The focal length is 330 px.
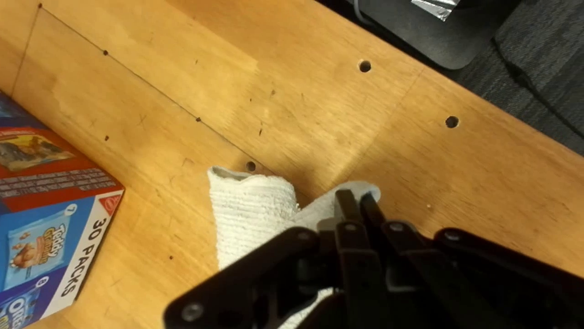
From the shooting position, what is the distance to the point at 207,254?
337 mm

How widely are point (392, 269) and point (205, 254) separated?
262mm

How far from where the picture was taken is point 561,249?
24.8cm

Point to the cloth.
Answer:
(255, 214)

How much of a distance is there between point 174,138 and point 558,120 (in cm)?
115.6

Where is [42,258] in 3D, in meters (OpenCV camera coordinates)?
(-0.224, 0.082, 0.299)

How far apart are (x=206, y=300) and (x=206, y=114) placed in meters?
0.26

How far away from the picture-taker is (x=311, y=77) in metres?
0.29

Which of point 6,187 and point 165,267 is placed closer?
point 6,187

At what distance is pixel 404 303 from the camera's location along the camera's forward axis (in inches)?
3.55

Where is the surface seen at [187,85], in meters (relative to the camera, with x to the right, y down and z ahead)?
(-0.102, -0.079, 0.324)

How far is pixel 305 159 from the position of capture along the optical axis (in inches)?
11.70

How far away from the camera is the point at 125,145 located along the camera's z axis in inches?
13.91

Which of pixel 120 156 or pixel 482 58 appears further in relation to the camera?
pixel 482 58

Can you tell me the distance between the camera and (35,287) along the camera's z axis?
0.31 metres

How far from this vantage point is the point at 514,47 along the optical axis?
1021mm

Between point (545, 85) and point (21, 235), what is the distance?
126.9 centimetres

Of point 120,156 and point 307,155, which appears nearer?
point 307,155
